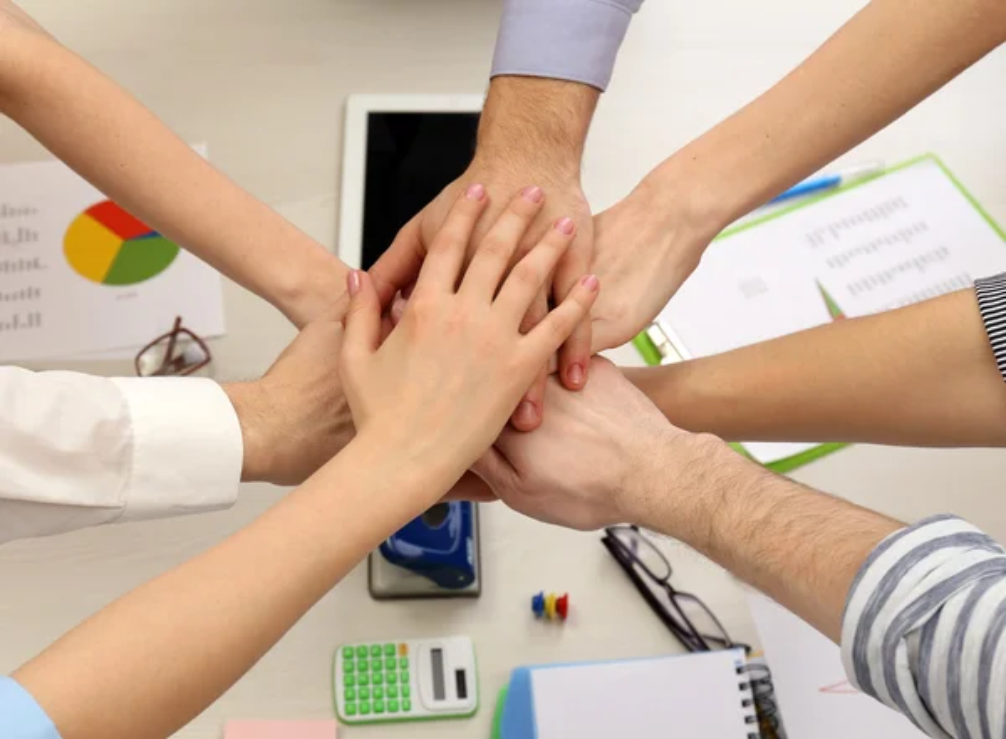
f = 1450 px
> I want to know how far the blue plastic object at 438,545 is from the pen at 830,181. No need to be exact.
0.49 meters.
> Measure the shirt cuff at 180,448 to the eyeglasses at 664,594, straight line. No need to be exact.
0.39 meters.
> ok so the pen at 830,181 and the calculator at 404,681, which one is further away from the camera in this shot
The pen.
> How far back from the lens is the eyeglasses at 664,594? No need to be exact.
1.11 meters.
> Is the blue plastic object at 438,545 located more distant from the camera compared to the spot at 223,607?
Yep.
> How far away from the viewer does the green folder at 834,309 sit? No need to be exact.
1.22 meters.
